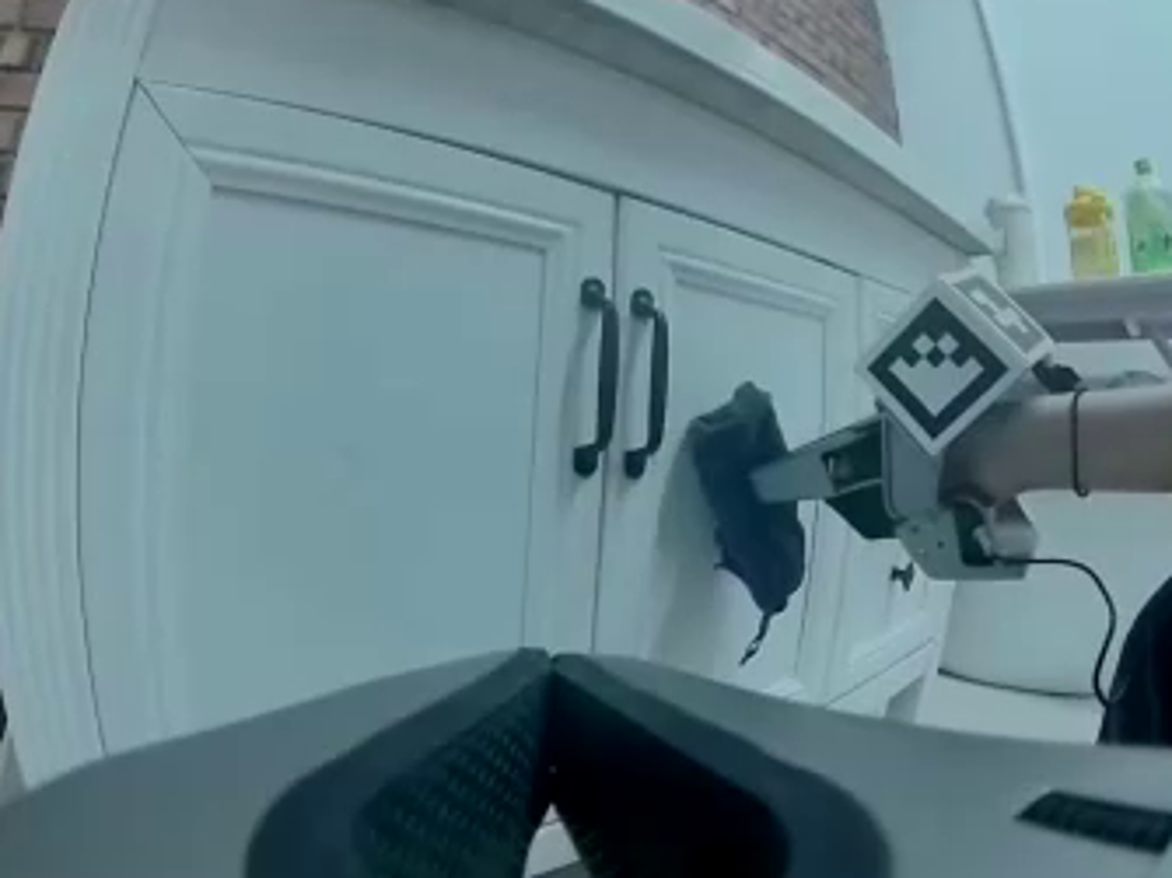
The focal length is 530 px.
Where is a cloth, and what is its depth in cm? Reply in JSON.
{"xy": [739, 491], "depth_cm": 34.4}
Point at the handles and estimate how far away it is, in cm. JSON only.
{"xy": [606, 376], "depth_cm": 33.8}
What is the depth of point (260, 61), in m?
0.24
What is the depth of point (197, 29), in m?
0.22
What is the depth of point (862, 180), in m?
0.48
